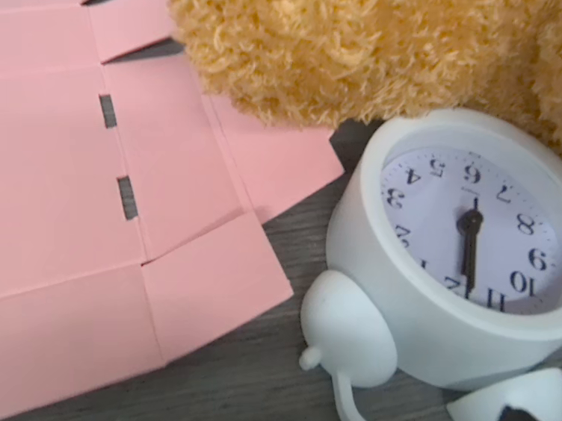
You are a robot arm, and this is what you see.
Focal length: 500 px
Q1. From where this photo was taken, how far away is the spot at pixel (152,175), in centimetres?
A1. From where the picture was taken, the spot at pixel (152,175) is about 19.9cm away.

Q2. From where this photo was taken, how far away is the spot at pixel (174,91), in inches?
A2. The distance between the lens and the spot at pixel (174,91) is 8.8in.

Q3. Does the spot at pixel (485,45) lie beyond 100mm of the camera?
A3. yes

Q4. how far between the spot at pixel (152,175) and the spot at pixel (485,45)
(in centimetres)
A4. As the crow flies, the spot at pixel (152,175) to the spot at pixel (485,45) is 12.9cm.

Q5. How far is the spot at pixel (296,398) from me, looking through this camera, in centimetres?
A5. From the lens, the spot at pixel (296,398) is about 16.8cm away.

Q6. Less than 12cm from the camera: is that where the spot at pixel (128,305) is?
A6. no

